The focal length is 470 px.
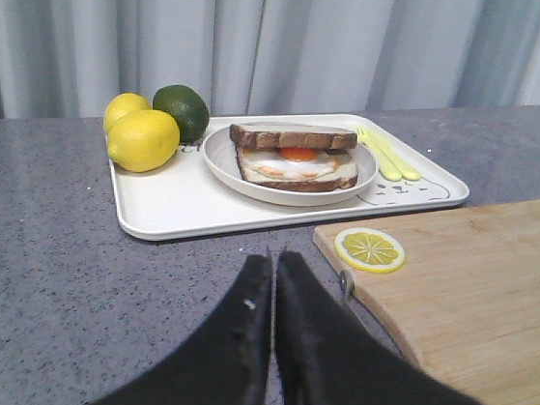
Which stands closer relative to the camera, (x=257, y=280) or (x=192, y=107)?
(x=257, y=280)

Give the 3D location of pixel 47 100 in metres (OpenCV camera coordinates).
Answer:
(-0.308, -0.142, 0.655)

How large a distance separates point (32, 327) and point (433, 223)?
34.6 cm

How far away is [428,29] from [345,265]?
1.870 feet

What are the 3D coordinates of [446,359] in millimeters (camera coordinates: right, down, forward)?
(112, 99, 309)

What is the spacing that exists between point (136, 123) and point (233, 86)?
25.0cm

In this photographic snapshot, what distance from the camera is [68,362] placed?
29.5cm

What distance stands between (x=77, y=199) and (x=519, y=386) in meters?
0.39

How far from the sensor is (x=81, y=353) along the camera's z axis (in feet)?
0.99

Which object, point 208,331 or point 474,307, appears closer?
point 208,331

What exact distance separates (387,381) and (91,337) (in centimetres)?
28.5

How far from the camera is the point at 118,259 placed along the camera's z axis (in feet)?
1.26

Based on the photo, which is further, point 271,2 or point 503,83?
point 503,83

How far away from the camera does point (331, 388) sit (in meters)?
0.07

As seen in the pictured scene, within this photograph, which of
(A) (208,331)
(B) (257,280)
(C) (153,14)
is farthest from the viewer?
(C) (153,14)

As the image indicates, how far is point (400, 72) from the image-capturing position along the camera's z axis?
0.81 meters

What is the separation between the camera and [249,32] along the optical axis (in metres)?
0.67

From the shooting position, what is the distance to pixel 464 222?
463 millimetres

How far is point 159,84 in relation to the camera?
0.68 meters

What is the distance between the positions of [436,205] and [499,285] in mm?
143

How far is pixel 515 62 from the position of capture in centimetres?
88.5

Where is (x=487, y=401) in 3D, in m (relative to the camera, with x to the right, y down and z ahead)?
(0.126, 0.115, 0.283)

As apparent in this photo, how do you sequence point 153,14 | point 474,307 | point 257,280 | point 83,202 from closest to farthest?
point 257,280, point 474,307, point 83,202, point 153,14
